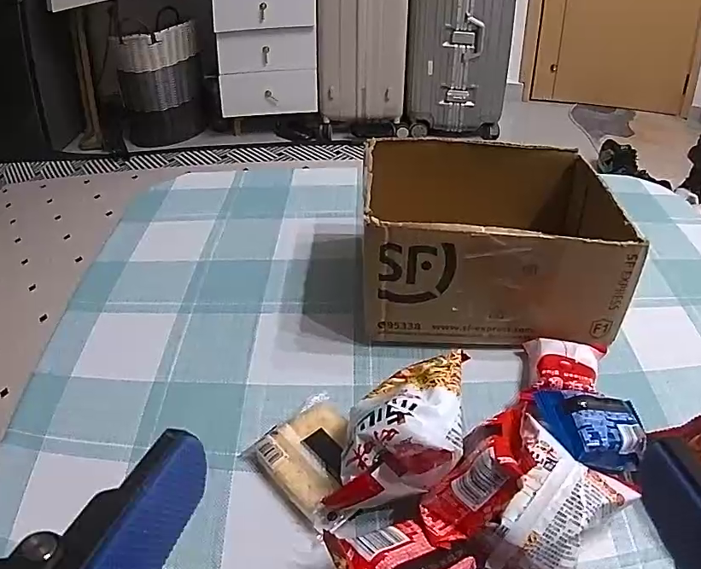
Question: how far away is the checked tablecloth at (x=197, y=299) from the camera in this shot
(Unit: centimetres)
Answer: 45.3 centimetres

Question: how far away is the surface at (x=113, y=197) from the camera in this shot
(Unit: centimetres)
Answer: 156.4 centimetres

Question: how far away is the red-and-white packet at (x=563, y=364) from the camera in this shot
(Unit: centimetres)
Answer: 34.6 centimetres

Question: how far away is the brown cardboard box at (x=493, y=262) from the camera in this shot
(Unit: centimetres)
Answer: 34.1 centimetres

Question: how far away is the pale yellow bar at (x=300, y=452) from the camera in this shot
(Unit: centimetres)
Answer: 30.7 centimetres

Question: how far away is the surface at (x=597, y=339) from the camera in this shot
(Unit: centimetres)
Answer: 37.8 centimetres

